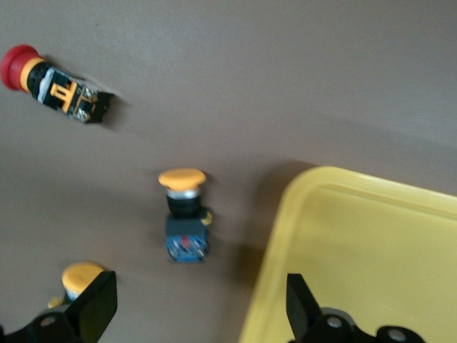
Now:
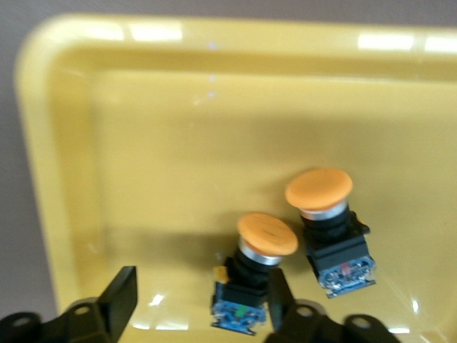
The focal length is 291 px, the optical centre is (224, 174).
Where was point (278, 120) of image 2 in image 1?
[420, 239]
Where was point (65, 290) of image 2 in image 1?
[254, 328]
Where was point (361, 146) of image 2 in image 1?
out of view
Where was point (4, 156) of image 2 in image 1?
[230, 224]
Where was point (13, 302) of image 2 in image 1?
[187, 326]
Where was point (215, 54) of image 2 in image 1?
[406, 200]
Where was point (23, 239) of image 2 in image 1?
[216, 282]
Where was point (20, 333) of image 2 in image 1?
on the gripper
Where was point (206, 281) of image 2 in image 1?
hidden
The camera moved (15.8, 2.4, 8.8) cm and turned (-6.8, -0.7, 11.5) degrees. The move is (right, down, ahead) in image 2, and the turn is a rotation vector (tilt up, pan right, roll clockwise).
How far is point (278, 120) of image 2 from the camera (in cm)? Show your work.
Match in image 1: (420, 239)
Lens distortion: small
Without the rotation = (420, 239) rotated by (6.8, 0.7, -11.5) degrees = (429, 164)
Parallax in x = 429 - 278 = 151 px
Pixels from centre = 429 - 224 = 205 px
Depth = (focal length · move right - pixels from centre · move ahead) / parallax = (291 · 15.8 - 205 · 8.8) / 151 = (4597.8 - 1804) / 151 = 2793.8 / 151 = 18.5 cm
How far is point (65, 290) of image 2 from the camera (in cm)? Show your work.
Match in image 1: (254, 328)
Lens distortion: small
Without the rotation = (254, 328) rotated by (6.8, 0.7, -11.5) degrees = (281, 278)
Parallax in x = 281 - 65 = 216 px
Pixels from centre = 281 - 224 = 57 px
Depth = (focal length · move right - pixels from centre · move ahead) / parallax = (291 · 15.8 - 57 · 8.8) / 216 = (4597.8 - 501.6) / 216 = 4096.2 / 216 = 19.0 cm
